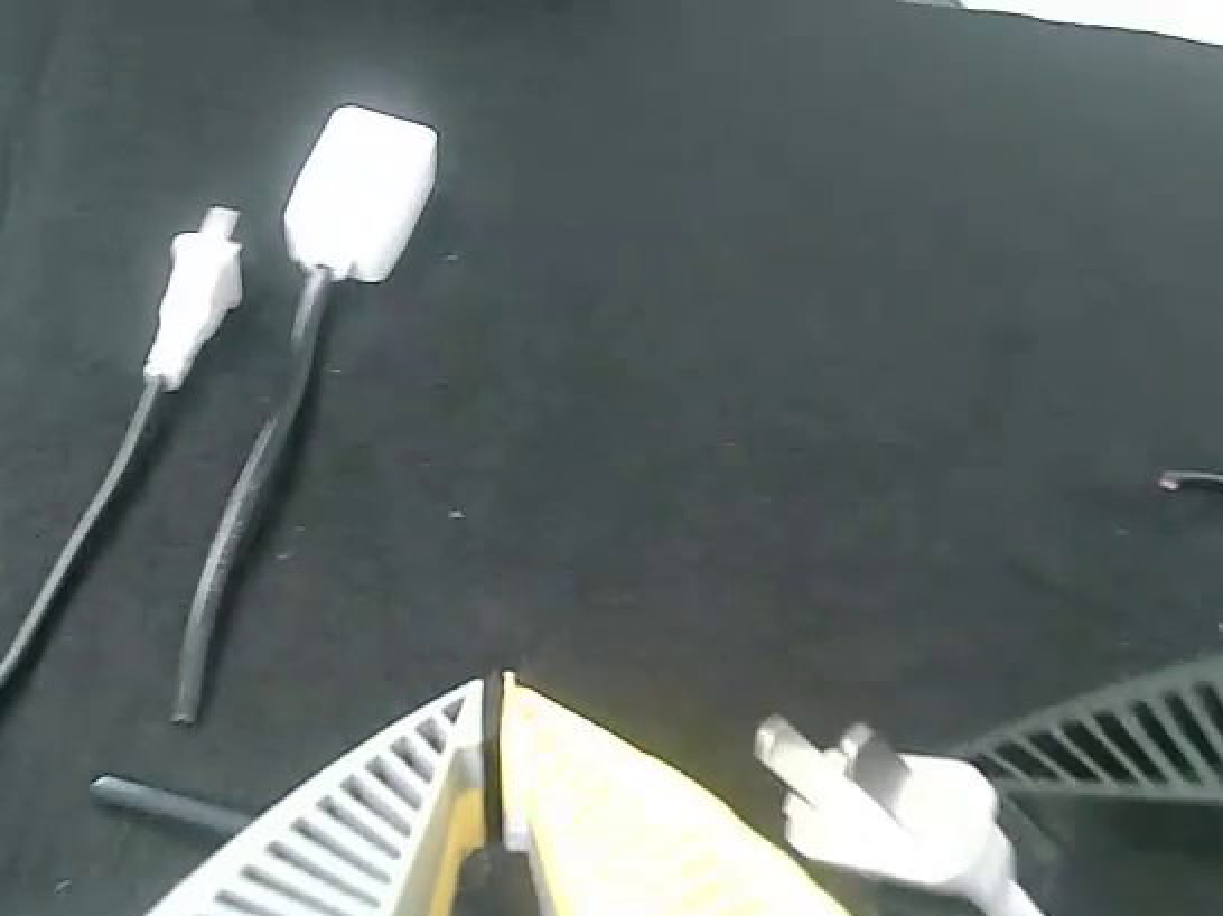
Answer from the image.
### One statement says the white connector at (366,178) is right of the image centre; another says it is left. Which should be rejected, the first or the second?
the first

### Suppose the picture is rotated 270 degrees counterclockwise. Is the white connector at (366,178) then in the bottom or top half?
top

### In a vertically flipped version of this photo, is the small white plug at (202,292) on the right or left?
left

